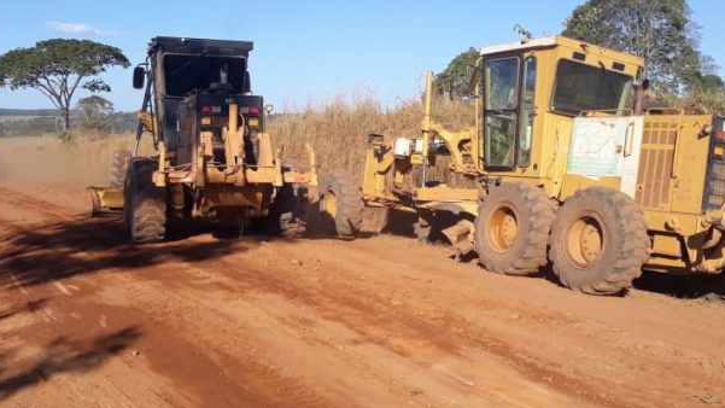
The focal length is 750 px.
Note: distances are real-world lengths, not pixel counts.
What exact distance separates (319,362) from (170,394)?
109 cm

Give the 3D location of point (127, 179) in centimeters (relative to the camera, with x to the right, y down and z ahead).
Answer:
(-352, -37, 1125)

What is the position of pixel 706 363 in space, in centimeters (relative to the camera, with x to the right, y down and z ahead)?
(256, 119, 567)

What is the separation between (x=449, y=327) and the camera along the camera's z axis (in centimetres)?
643

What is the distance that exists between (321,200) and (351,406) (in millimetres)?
8016

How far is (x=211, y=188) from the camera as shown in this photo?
1054 cm

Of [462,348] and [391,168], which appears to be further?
[391,168]

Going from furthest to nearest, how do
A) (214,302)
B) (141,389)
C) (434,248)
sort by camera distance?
1. (434,248)
2. (214,302)
3. (141,389)

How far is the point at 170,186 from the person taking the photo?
10.8m

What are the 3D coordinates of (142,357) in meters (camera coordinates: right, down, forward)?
(-1.62, 1.13, 5.58)

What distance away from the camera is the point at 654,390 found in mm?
5087

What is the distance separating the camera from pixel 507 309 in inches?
282

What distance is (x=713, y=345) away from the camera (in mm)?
6211

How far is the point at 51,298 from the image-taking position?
738cm

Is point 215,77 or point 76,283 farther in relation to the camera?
point 215,77

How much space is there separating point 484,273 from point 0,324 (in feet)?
17.6

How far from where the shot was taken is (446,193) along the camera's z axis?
35.1 feet

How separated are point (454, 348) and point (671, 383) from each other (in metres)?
1.54

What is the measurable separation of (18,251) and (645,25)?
16462 mm

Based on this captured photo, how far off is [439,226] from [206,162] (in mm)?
3953

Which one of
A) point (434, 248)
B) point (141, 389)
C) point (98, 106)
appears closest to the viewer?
point (141, 389)

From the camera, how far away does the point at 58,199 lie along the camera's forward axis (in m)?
18.7
